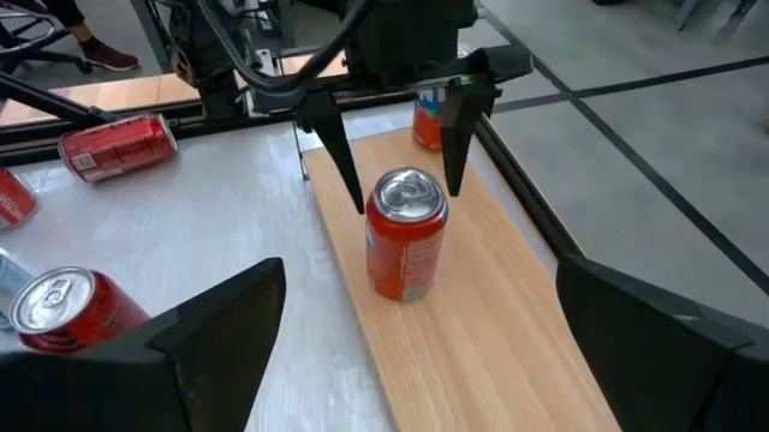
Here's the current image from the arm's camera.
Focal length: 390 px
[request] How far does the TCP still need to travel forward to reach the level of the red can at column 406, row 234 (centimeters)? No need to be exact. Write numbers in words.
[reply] Seventeen centimetres
